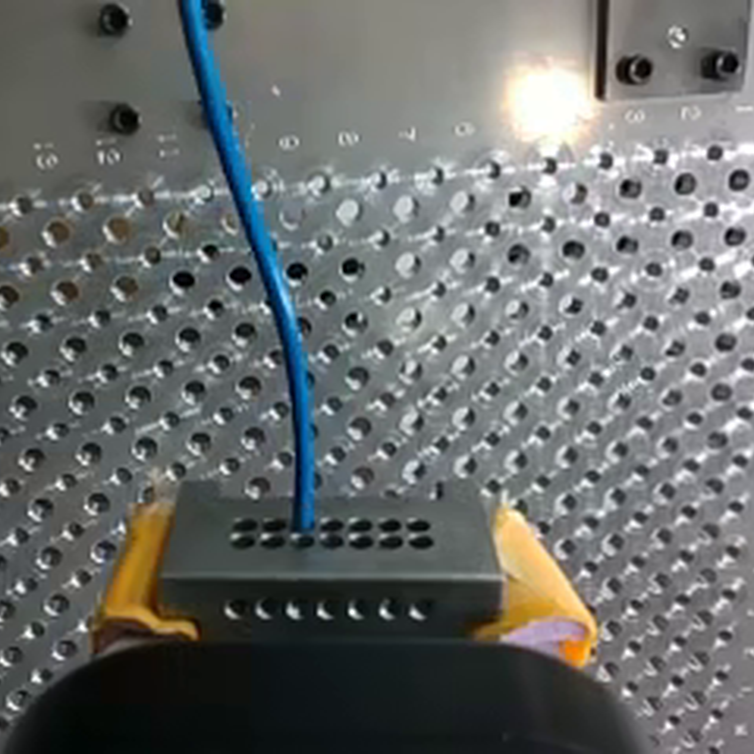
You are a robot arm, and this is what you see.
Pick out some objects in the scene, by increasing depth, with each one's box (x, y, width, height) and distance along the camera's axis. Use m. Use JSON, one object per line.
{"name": "black bolt", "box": [107, 104, 34, 31], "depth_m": 0.309}
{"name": "black bolt", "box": [616, 57, 37, 28], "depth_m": 0.315}
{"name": "black bolt", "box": [704, 50, 41, 32], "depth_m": 0.319}

